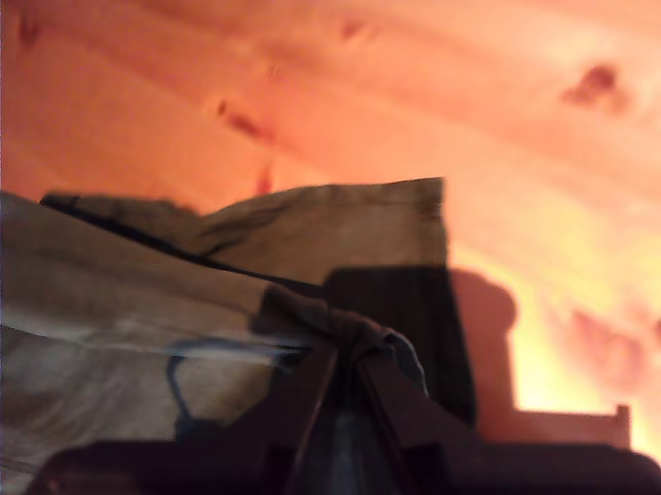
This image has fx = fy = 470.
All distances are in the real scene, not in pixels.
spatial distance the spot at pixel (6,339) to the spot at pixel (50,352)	3.1 cm
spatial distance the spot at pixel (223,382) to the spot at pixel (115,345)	6.5 cm
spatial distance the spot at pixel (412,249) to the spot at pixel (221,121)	15.9 cm
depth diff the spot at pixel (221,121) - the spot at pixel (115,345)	5.8 cm
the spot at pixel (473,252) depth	23.8 cm
